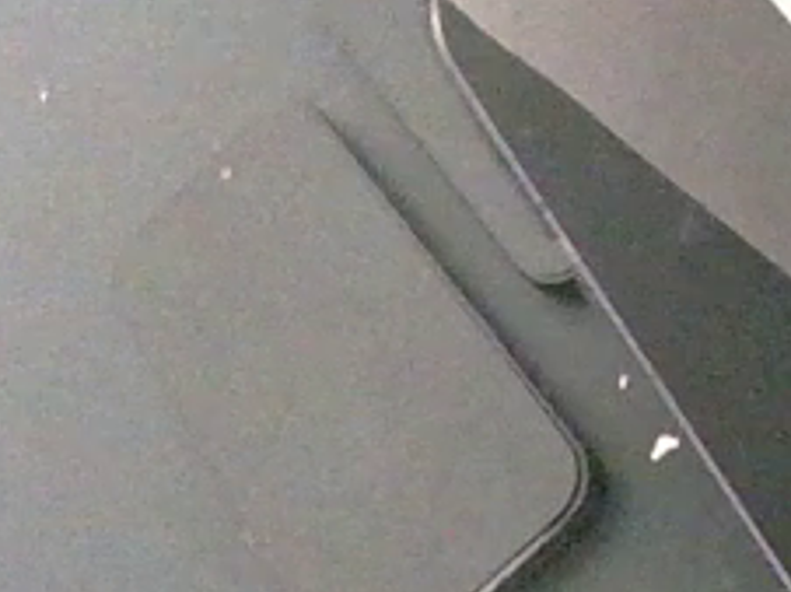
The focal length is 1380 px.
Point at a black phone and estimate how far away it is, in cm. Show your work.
Location: (400, 474)
Endpoints: (226, 483), (463, 298)
Size in pixels = √((463 − 226)² + (483 − 298)²) = 301 px
True size ≈ 6.9 cm
Depth = focal length × true size / size in pixels = 1380 × 6.9 / 301 = 31.6 cm
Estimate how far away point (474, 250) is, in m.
0.311
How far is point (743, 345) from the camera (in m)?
0.193
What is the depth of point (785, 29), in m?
0.167
